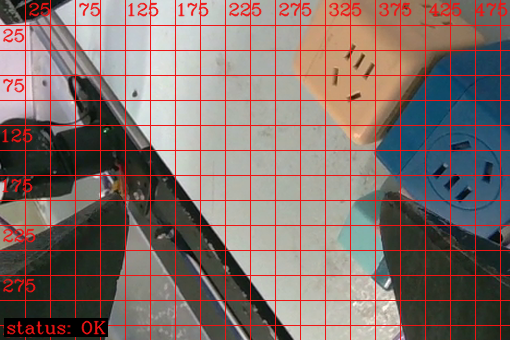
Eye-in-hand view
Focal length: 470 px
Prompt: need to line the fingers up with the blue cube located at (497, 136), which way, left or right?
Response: right

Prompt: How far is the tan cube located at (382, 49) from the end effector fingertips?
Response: 3.4 inches

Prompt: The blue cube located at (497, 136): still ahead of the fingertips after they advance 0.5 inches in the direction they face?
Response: yes

